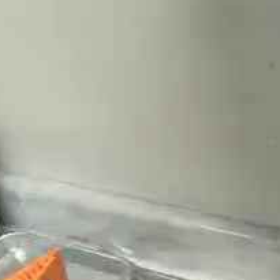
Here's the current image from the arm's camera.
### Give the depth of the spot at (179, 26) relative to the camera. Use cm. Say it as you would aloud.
Thirty-four centimetres.

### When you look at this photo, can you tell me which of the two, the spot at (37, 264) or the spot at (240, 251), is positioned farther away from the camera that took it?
The spot at (240, 251).

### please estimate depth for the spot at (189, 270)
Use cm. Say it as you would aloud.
Forty-five centimetres.

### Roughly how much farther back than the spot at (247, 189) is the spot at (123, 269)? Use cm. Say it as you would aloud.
Seven centimetres.

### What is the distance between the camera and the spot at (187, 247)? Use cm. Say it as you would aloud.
Forty-four centimetres.

